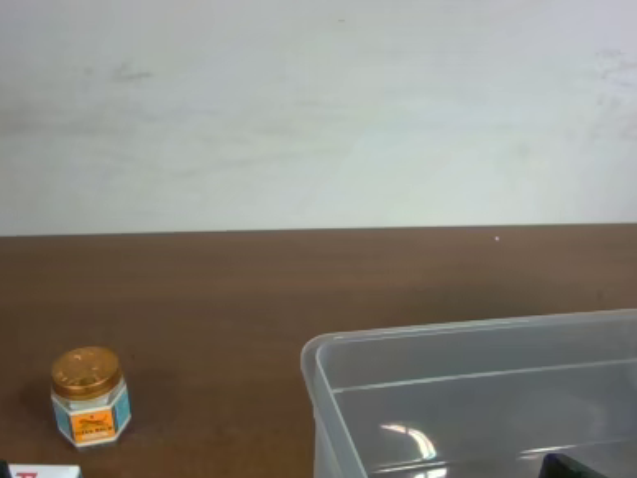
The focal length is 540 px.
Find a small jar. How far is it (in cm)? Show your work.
Pixel: (91, 395)
Edges: (82, 349), (97, 443)
Size in the image = √((97 − 82)² + (443 − 349)²) = 95 px
Real size ≈ 5.7 cm
Distance = focal length × real size / size in the image = 540 × 5.7 / 95 = 32.4 cm
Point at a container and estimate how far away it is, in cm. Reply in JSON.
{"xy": [449, 401], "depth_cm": 29.6}
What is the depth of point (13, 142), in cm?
54.4
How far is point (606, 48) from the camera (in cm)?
59.6
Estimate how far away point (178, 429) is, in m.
0.342
